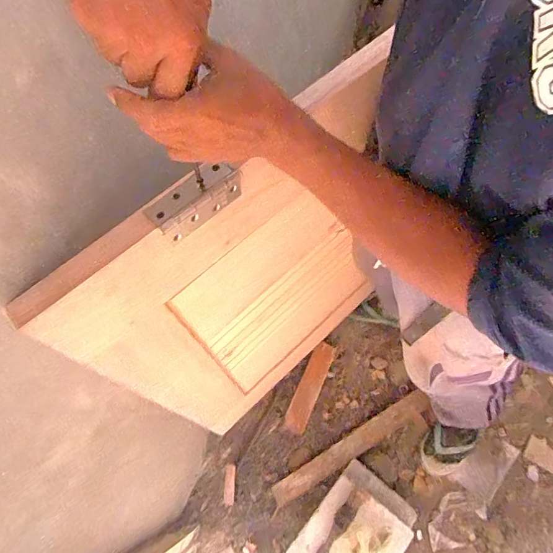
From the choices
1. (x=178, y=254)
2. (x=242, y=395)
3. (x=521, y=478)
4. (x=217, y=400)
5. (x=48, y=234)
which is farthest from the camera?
(x=521, y=478)

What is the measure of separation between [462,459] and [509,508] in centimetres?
17.0

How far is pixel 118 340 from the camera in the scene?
46.6 centimetres

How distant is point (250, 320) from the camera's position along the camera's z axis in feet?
2.407

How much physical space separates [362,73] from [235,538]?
1091 millimetres

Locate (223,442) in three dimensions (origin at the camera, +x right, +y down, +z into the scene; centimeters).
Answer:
(-15.0, 47.1, 110.7)

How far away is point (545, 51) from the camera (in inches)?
7.15

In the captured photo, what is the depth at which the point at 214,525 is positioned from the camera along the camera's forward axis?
101.5cm

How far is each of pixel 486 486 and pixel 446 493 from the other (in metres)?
0.104

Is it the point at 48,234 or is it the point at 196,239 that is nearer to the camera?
the point at 48,234

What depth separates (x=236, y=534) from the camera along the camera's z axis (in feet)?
3.337

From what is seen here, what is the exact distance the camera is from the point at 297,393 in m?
1.162

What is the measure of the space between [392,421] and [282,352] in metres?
0.398

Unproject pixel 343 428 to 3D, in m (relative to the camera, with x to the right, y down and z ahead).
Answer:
(0.190, 0.428, 1.102)

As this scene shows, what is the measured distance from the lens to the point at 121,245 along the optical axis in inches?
15.31

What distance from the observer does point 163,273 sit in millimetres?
450

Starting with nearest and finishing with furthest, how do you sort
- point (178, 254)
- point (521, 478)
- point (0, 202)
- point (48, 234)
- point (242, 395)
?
point (0, 202) < point (48, 234) < point (178, 254) < point (242, 395) < point (521, 478)

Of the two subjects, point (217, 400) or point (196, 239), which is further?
point (217, 400)

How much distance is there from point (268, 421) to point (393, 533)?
0.418 m

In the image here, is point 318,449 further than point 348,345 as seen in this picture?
No

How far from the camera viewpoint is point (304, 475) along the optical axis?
1051mm

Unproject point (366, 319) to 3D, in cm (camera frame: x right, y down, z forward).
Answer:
(28.4, 13.6, 122.7)

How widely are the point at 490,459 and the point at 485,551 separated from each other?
0.221 meters
